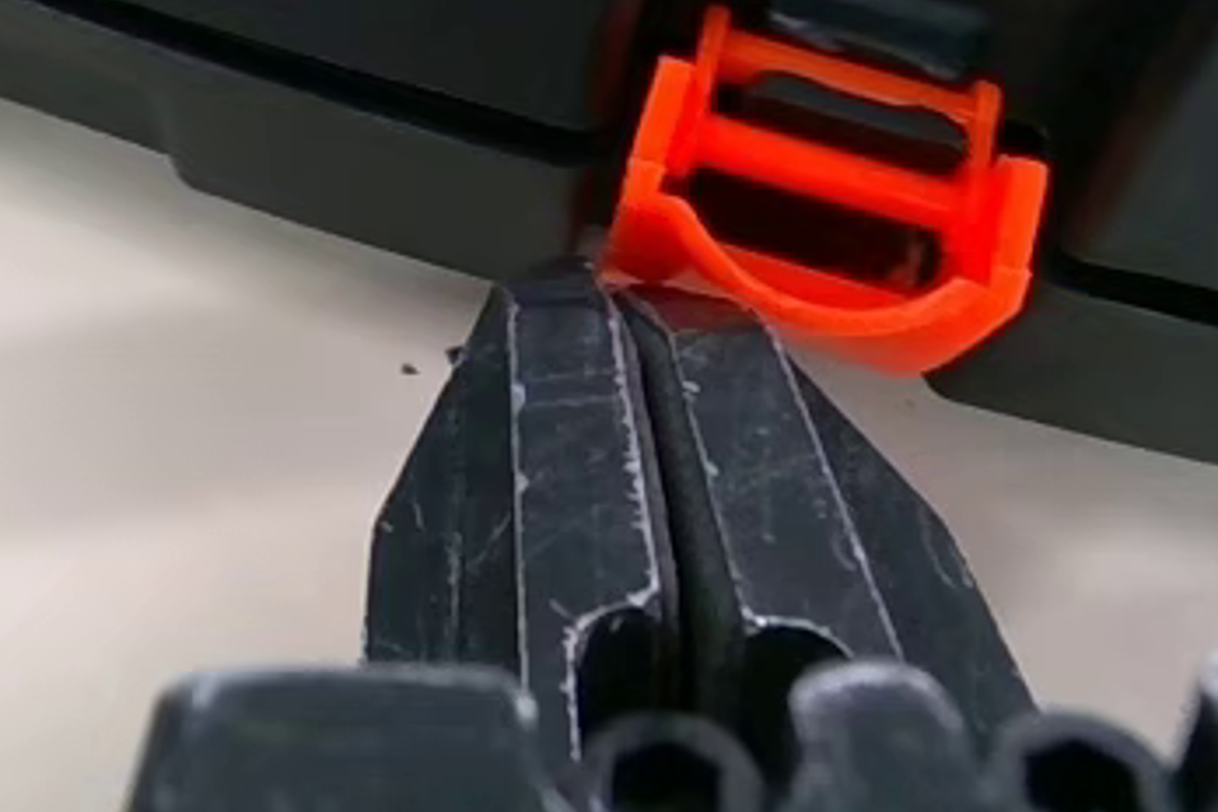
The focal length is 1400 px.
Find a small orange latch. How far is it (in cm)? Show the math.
Position in the image: (915, 316)
Opposite edges: (633, 145), (1029, 250)
Span in the image = √((1029 - 633)² + (250 - 145)²) = 410 px
Physical span ≈ 2.9 cm
Depth = focal length × physical span / span in the image = 1400 × 2.9 / 410 = 9.9 cm
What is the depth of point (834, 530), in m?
0.066
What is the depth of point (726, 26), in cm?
10.2
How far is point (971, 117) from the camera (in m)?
0.102
